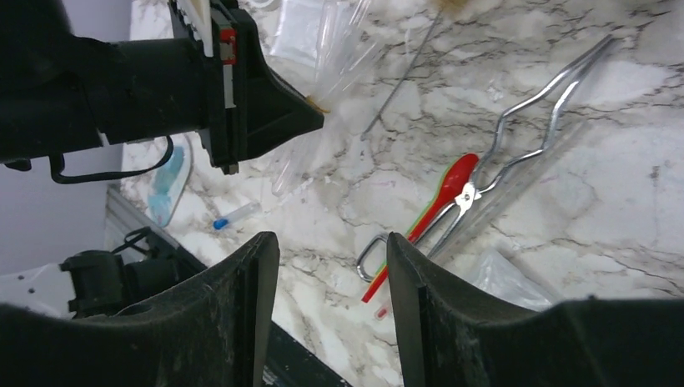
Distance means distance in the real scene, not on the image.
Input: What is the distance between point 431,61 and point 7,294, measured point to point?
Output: 46 cm
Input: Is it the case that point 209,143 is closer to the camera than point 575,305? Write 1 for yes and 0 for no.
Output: 0
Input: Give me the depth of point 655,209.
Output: 19 cm
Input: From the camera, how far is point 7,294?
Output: 36 cm
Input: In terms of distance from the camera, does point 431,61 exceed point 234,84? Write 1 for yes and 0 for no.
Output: 1
